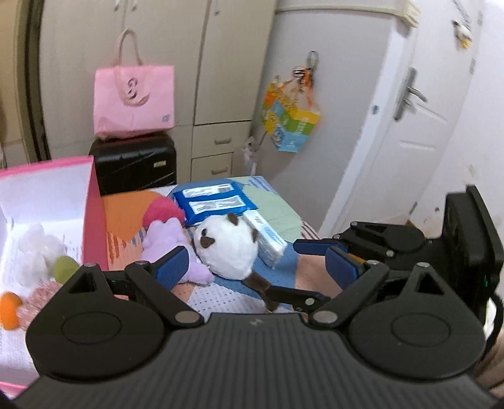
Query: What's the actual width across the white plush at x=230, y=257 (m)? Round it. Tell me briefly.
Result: About 0.08 m across.
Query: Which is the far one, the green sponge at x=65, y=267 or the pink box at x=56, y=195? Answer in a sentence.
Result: The pink box is further away.
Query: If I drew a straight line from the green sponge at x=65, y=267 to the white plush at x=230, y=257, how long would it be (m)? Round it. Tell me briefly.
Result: Straight line: 0.21 m.
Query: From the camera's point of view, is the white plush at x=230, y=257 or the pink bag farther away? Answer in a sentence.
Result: The pink bag, it's more distant.
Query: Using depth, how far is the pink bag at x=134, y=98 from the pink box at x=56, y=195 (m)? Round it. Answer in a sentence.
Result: It's about 0.61 m.
